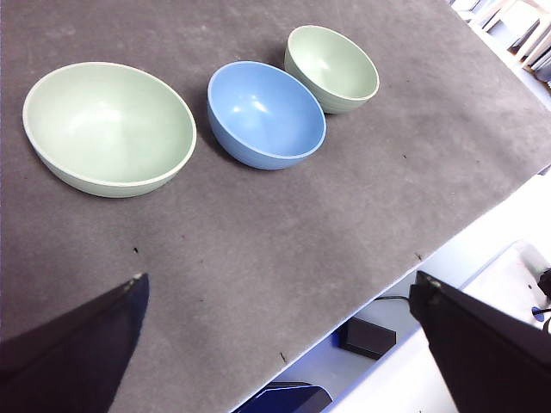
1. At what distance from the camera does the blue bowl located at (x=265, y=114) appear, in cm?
48.0cm
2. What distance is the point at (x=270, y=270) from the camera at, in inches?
15.2in
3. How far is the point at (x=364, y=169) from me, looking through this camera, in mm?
522mm
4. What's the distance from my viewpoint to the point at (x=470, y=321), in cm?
8.9cm
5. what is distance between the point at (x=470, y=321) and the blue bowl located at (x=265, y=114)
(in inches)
16.5in
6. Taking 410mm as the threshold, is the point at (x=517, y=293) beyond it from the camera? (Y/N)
Y
